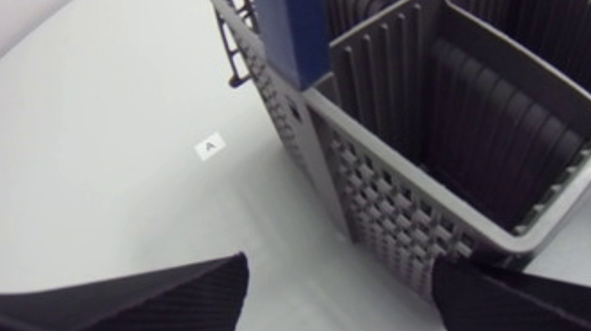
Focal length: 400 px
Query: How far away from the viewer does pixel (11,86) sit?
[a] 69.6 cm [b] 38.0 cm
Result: b
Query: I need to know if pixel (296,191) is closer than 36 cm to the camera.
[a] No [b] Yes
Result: b
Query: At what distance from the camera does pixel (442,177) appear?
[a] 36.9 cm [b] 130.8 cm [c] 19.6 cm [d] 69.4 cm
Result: c
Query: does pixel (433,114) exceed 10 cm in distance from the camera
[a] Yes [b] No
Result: a
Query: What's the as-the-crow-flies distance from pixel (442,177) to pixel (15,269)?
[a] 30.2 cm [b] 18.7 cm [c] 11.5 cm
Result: a
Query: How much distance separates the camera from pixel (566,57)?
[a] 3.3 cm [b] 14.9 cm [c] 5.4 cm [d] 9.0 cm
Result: b
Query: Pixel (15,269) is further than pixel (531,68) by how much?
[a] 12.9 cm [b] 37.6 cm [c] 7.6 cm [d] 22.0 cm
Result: a
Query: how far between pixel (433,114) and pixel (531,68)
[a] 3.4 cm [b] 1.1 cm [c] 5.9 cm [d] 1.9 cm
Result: c
